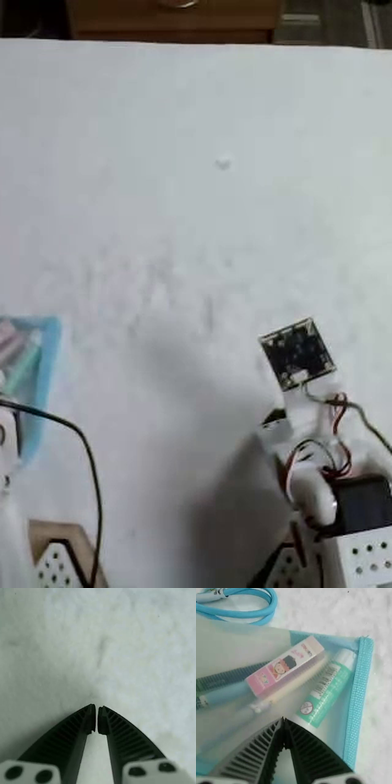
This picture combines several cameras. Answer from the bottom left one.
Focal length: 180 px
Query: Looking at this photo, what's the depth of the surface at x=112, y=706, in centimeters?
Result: 13.5
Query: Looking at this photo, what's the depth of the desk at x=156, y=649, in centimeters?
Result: 13.7
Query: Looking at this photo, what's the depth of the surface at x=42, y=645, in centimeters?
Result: 13.5
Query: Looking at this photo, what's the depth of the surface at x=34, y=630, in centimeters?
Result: 13.6
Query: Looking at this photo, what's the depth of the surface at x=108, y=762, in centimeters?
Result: 13.4
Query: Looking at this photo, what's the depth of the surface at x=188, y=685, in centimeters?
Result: 13.6
